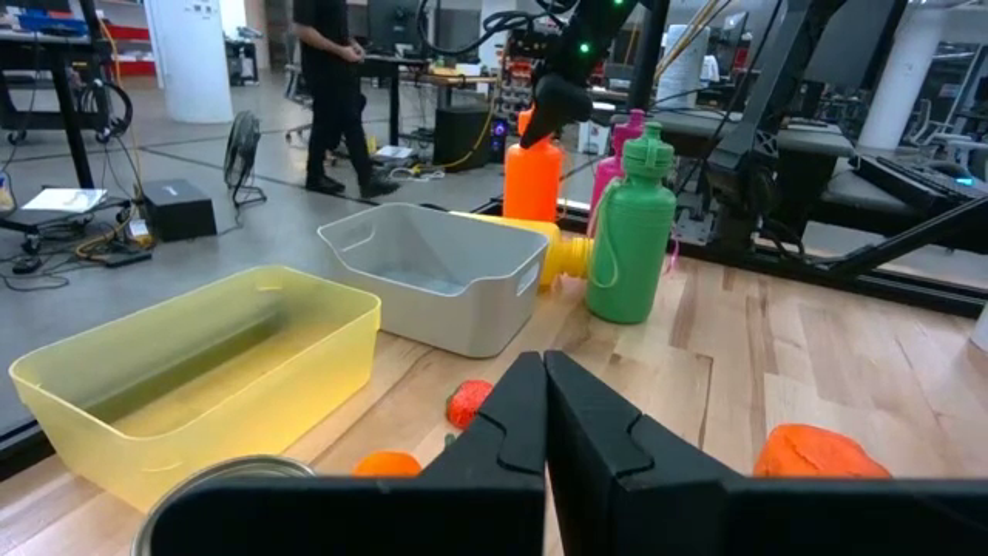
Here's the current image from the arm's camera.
To be centred horizontally in the shot, must the shallow yellow translucent plastic bin at (x=193, y=385) move to the right or to the left? right
gripper needs to line up with the green plastic squeeze bottle — move left or right? right
To reach the shallow yellow translucent plastic bin at (x=193, y=385), which vertical direction in the picture must the green plastic squeeze bottle travel? down
